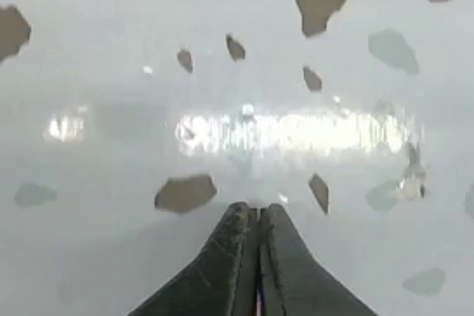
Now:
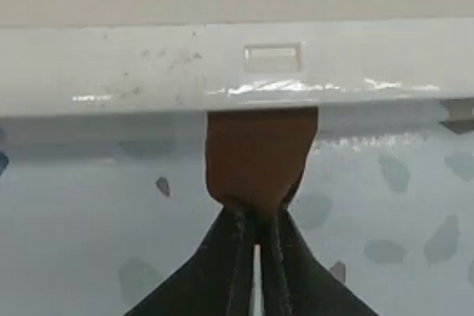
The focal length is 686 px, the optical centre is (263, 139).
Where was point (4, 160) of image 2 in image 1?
out of view
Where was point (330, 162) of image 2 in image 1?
out of view
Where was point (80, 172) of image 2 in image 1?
out of view
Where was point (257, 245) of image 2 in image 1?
on the gripper
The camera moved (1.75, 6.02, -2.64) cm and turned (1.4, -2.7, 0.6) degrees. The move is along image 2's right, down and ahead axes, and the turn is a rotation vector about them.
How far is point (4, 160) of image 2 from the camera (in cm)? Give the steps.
In image 1: out of view, so can't triangulate
Depth ≈ 17.2 cm
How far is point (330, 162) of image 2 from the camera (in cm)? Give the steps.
In image 1: out of view, so can't triangulate
Depth ≈ 18.6 cm
